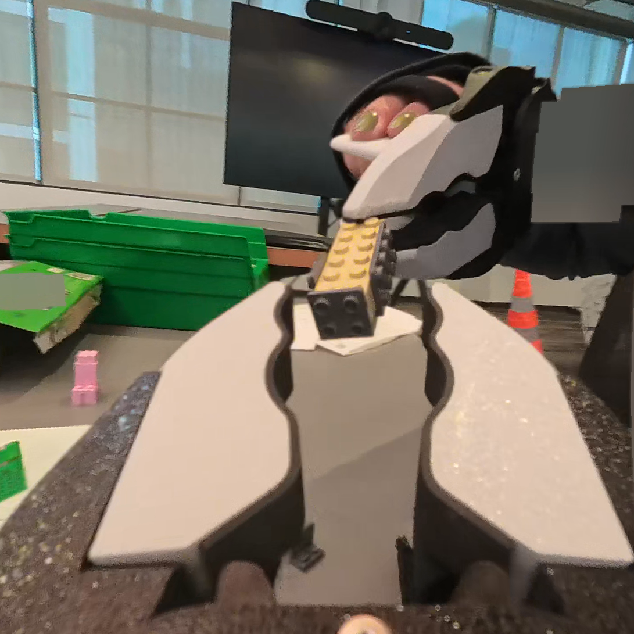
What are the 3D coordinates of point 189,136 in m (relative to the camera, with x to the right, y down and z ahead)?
(-1.026, -1.493, 4.023)

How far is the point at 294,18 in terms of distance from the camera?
2.676 meters

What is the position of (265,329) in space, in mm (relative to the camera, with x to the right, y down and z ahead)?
(-11, 3, 108)

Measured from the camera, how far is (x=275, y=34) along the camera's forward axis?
2.670 metres

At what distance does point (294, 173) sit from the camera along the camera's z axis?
285.7 centimetres

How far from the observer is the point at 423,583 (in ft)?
0.715

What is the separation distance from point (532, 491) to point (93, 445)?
7.0 cm

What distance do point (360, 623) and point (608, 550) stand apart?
3.5 centimetres

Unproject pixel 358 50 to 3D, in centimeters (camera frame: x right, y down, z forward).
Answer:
(26.5, -157.4, 276.9)

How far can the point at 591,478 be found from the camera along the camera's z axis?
0.224 feet

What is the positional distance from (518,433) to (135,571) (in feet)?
0.200

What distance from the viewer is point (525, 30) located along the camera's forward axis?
13.661ft

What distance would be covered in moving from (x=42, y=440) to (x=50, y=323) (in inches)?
4.61

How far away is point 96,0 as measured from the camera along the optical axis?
3714 millimetres

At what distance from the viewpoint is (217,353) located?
10.1 cm

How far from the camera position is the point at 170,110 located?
3.962m
